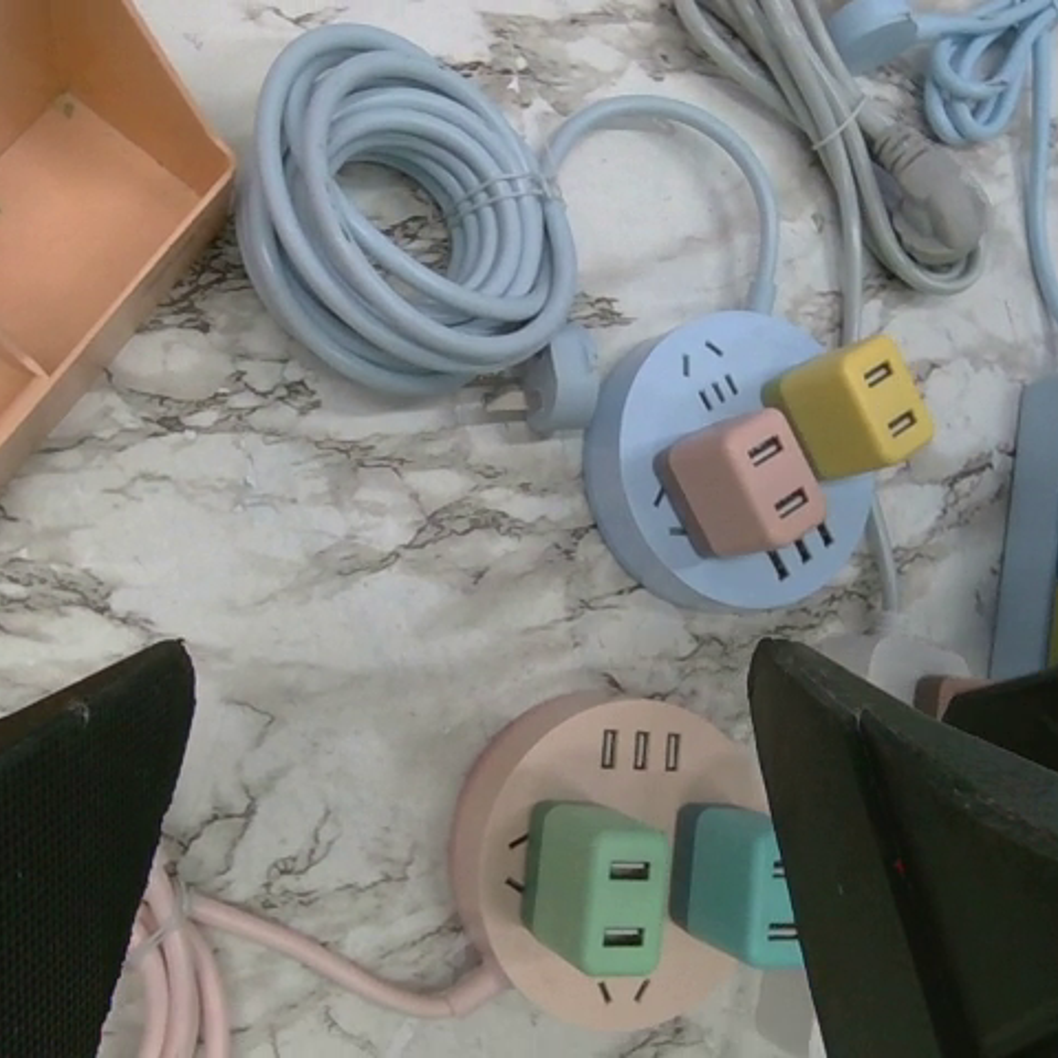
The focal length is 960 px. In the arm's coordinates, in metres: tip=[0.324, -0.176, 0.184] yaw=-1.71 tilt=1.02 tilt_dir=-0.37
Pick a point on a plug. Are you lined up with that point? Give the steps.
Plug: pixel (849, 397)
Spot straight below the gripper: (302, 651)
Error right in the picture ~ 0.160 m
Error up in the picture ~ 0.081 m
Picture right, in the arm's axes = (cos(yaw), sin(yaw)) = (cos(-1.71), sin(-1.71)) = (-0.139, -0.990)
Picture up, in the arm's axes = (-sin(yaw), cos(yaw)) = (0.990, -0.139)
Move = error right * picture right + error up * picture up = 0.160 * (-0.139, -0.990) + 0.081 * (0.990, -0.139) = (0.058, -0.170) m
New position = tip + move = (0.324, -0.176) + (0.058, -0.170) = (0.382, -0.346) m
Distance to move = sqrt(0.058**2 + (-0.170)**2) = 0.180 m
Lined up (within 0.02 m)? 0.180 >= 0.02, so no
